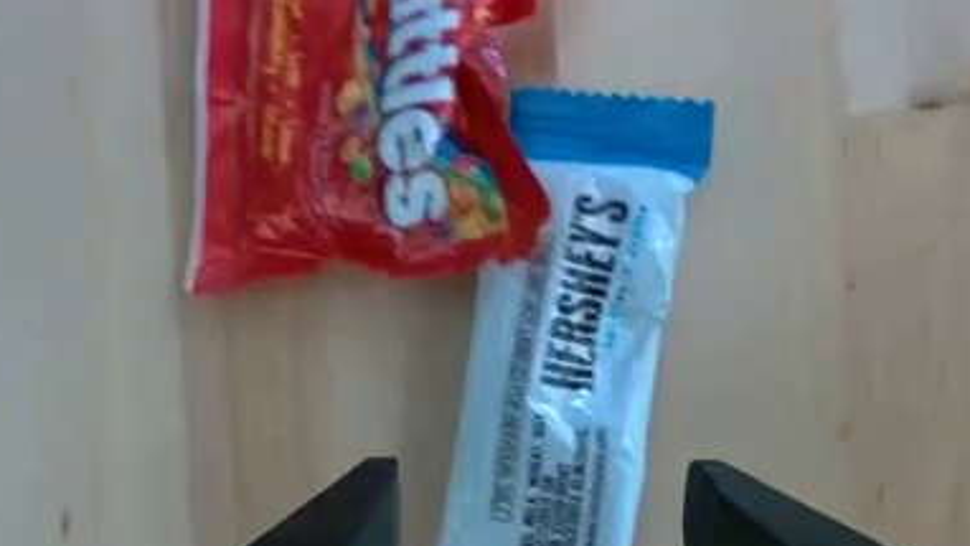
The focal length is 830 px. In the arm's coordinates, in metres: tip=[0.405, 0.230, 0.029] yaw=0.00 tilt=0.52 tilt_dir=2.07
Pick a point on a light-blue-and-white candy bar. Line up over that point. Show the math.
Light-blue-and-white candy bar: pixel (564, 410)
Spot straight below the gripper: (587, 498)
Offset right in the image ≈ -0.003 m
Offset up in the image ≈ 0.013 m
Image right, in the arm's axes = (cos(yaw), sin(yaw)) = (cos(0.00), sin(0.00)) = (1.000, 0.000)
Image up, in the arm's axes = (-sin(yaw), cos(yaw)) = (0.000, 1.000)
Move = offset right × image right + offset up × image up = -0.003 × (1.000, 0.000) + 0.013 × (0.000, 1.000) = (-0.003, 0.013) m
Goal = tip + move = (0.405, 0.230) + (-0.003, 0.013) = (0.402, 0.243) m
Length of the move = √((-0.003)² + 0.013²) = 0.013 m
Lined up to begin with (within 0.02 m)? 0.013 < 0.02, so yes
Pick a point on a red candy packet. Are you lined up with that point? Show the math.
Red candy packet: pixel (356, 100)
Spot straight below the gripper: (587, 498)
Offset right in the image ≈ -0.036 m
Offset up in the image ≈ 0.063 m
Image right, in the arm's axes = (cos(yaw), sin(yaw)) = (cos(0.00), sin(0.00)) = (1.000, 0.000)
Image up, in the arm's axes = (-sin(yaw), cos(yaw)) = (0.000, 1.000)
Move = offset right × image right + offset up × image up = -0.036 × (1.000, 0.000) + 0.063 × (0.000, 1.000) = (-0.036, 0.063) m
Goal = tip + move = (0.405, 0.230) + (-0.036, 0.063) = (0.369, 0.293) m
Length of the move = √((-0.036)² + 0.063²) = 0.073 m
Lined up (within 0.02 m)? 0.073 ≥ 0.02, so no
